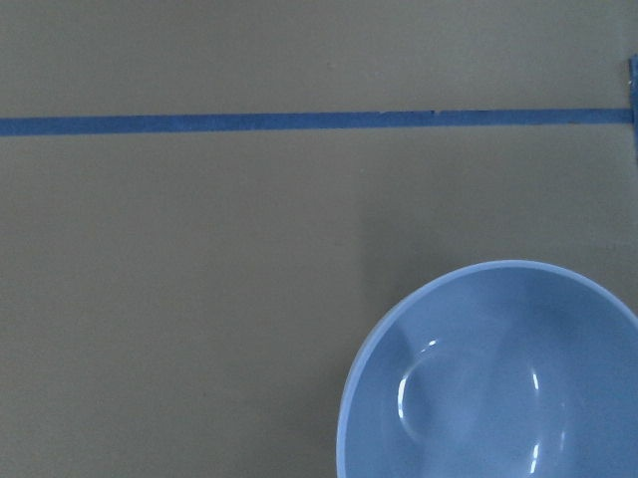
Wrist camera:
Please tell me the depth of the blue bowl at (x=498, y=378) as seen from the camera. 9.7 inches.
